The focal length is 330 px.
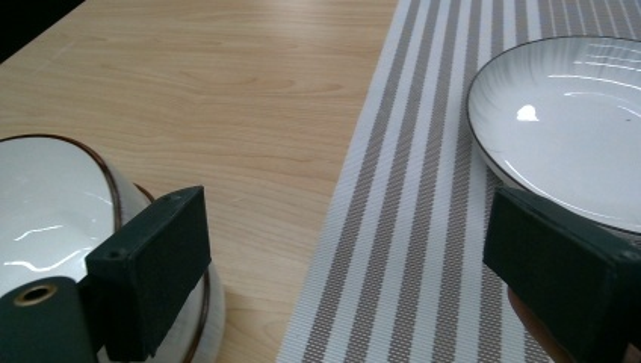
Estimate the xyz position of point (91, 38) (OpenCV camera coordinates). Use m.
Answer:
(-0.319, -0.199, 0.455)

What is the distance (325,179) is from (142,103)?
22.8cm

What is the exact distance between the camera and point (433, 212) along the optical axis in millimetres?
228

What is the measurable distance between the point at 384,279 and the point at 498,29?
293mm

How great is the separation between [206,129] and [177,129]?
0.03 meters

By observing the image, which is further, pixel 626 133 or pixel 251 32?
pixel 251 32

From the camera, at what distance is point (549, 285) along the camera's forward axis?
7.1 centimetres

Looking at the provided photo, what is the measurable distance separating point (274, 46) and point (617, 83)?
320 mm

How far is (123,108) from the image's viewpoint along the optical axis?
1.143ft

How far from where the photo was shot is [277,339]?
194 mm

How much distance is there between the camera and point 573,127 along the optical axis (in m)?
0.24

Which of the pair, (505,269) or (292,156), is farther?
(292,156)

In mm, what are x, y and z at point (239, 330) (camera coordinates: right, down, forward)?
(-49, 91, 200)

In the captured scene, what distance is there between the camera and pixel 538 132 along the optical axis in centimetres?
24.7

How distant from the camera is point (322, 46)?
1.194ft

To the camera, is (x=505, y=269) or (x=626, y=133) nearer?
(x=505, y=269)

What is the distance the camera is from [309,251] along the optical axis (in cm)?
22.4
